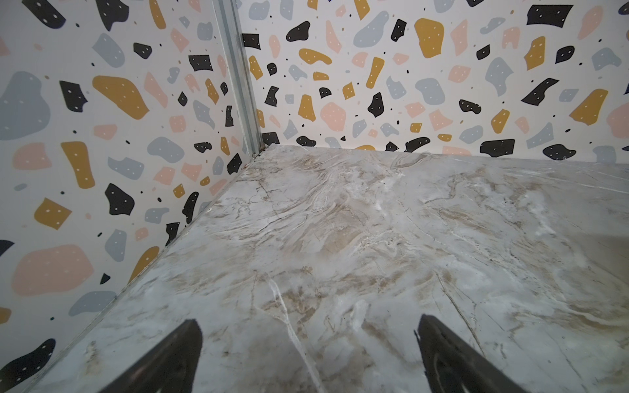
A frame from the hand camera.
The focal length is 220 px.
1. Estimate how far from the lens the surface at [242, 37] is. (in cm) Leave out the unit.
44.4
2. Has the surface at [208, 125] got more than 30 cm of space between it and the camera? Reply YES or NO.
YES
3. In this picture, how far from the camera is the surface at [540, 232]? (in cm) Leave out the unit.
27.0
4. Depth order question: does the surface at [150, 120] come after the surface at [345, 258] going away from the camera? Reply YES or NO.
YES
